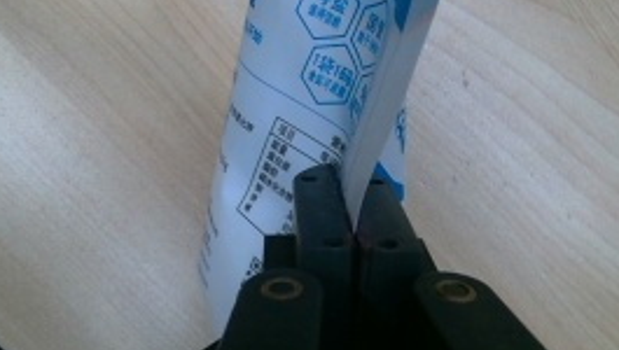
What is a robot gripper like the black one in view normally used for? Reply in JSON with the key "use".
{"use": "grasping and holding objects"}
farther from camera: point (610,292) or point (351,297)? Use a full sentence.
For point (610,292) versus point (351,297), the deeper object is point (610,292).
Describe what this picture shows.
A black two-fingered gripper is at a white package with blue and black printing, above a light wood-grain surface.
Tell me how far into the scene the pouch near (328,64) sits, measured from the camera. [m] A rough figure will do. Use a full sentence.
In camera coordinates, the pouch near (328,64) has a depth of 0.12 meters.
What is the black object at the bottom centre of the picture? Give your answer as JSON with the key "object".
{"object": "two-fingered gripper"}
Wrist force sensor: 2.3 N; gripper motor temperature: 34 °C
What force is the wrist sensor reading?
2.3 N
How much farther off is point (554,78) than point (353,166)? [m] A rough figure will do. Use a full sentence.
Taking point (353,166) as the reference, point (554,78) is farther away by 0.11 meters.
